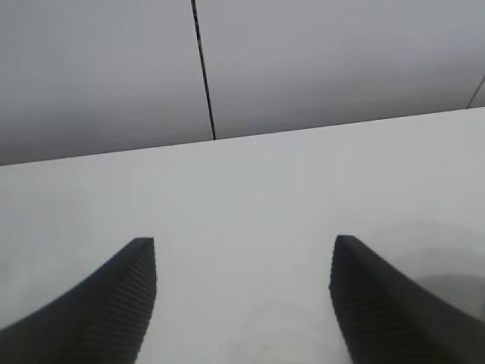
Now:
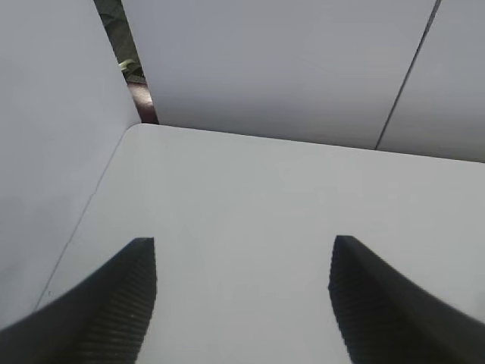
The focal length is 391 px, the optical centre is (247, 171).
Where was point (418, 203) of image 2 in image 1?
[279, 185]
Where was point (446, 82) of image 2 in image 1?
[282, 35]
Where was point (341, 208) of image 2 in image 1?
[186, 215]
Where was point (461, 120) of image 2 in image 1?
[318, 78]
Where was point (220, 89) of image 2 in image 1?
[22, 104]
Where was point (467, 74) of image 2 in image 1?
[300, 21]
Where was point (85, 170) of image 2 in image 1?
out of view
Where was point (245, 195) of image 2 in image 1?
[60, 229]
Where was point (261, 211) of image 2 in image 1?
[82, 246]
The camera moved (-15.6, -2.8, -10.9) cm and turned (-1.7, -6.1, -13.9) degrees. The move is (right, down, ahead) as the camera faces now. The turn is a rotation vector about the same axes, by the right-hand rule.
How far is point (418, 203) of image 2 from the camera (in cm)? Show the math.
Same point in image 1: (279, 185)
Lens distortion: small
Without the rotation = (279, 185) rotated by (1.7, 6.1, 13.9) degrees = (318, 186)
Parallax in x = 318 − 418 = -100 px
Pixels from centre = 318 − 247 = 71 px
Depth = (focal length × move right − pixels from centre × move ahead) / parallax = (391 × (-15.6) − 71 × (-10.9)) / (-100) = (-6099.6 − (-773.9)) / (-100) = -5325.7 / (-100) = 53.3 cm
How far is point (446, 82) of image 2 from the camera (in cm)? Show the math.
Same point in image 1: (282, 35)
Lens distortion: small
Without the rotation = (282, 35) rotated by (1.7, 6.1, 13.9) degrees = (359, 37)
Parallax in x = 359 − 446 = -87 px
Pixels from centre = 359 − 247 = 112 px
Depth = (focal length × move right − pixels from centre × move ahead) / parallax = (391 × (-15.6) − 112 × (-10.9)) / (-87) = (-6099.6 − (-1220.8)) / (-87) = -4878.8 / (-87) = 56.1 cm
